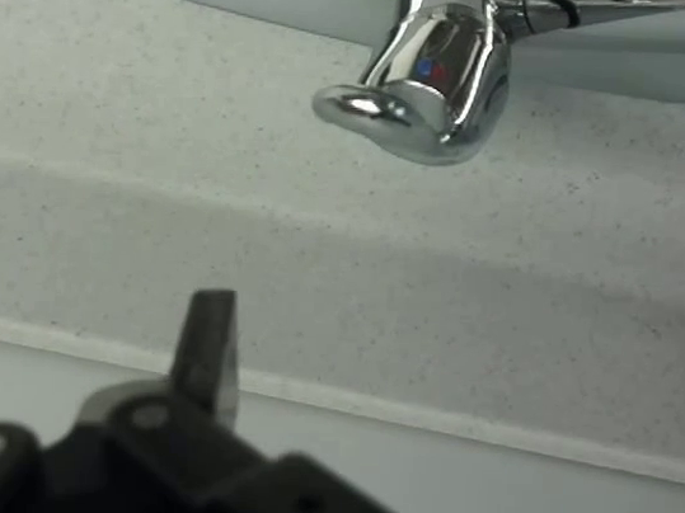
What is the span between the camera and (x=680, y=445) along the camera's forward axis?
0.401m

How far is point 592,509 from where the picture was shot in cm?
38.7

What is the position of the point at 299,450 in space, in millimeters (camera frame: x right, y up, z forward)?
(-18, -78, 382)

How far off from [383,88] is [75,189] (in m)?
0.222

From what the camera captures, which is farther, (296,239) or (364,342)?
(296,239)

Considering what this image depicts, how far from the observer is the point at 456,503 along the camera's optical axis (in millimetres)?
377

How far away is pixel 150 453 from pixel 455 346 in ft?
1.035

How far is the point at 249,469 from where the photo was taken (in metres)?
0.100

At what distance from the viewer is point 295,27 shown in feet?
1.221

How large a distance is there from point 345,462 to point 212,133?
160 mm

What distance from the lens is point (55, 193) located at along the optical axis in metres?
0.441

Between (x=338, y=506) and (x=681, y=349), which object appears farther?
(x=681, y=349)

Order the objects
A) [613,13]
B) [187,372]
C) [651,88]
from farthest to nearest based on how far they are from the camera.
1. [651,88]
2. [613,13]
3. [187,372]

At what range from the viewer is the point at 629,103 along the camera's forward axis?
0.394 m

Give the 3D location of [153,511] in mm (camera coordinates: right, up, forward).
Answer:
(-22, -29, 109)

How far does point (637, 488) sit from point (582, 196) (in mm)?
128

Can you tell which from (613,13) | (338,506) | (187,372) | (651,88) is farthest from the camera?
(651,88)

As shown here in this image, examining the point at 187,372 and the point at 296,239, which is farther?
the point at 296,239

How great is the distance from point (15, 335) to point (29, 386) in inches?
0.86

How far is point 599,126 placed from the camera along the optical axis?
403 millimetres

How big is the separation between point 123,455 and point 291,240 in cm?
33.8

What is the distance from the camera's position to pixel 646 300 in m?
0.461

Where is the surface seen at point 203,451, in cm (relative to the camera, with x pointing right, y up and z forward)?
(-1.6, -2.2, 10.9)
